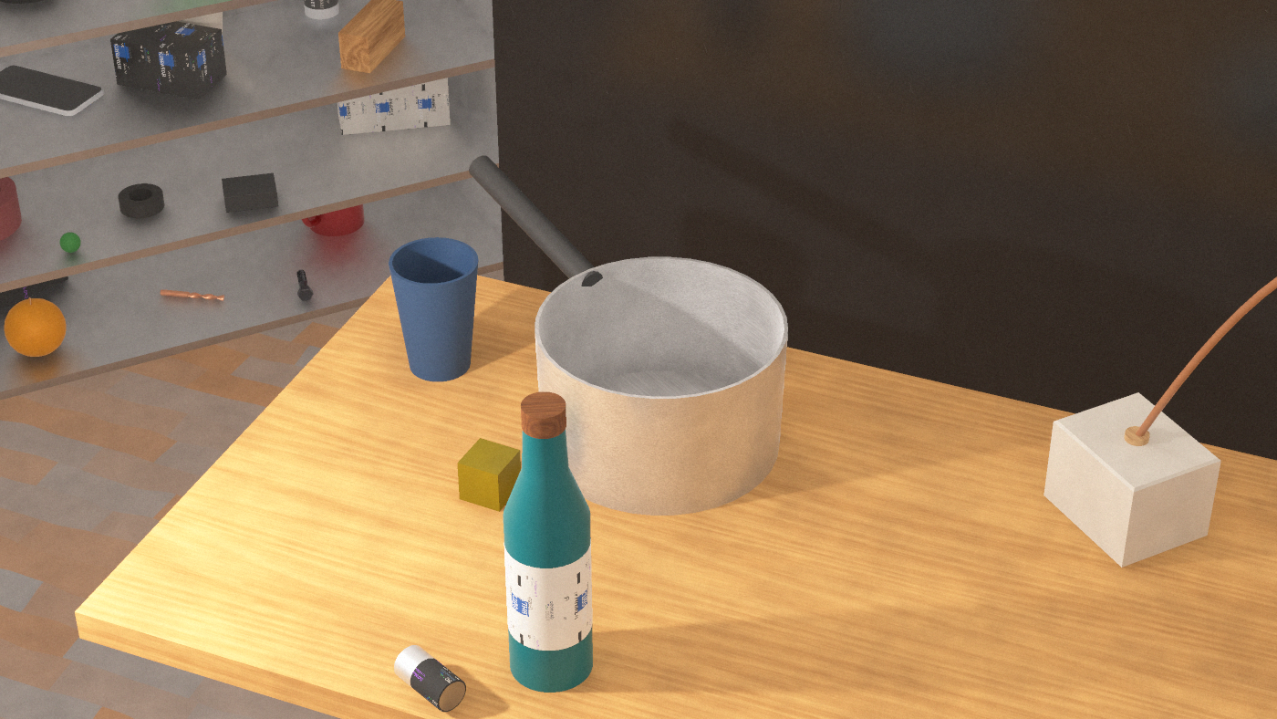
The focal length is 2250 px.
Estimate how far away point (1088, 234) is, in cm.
203.0
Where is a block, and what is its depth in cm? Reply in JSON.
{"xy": [488, 474], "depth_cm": 174.9}
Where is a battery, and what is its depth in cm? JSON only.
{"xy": [430, 678], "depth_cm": 157.5}
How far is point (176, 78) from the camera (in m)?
2.918
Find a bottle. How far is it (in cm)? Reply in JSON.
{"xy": [547, 557], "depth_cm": 152.6}
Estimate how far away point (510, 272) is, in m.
2.321
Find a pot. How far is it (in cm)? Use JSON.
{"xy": [656, 353], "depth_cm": 190.6}
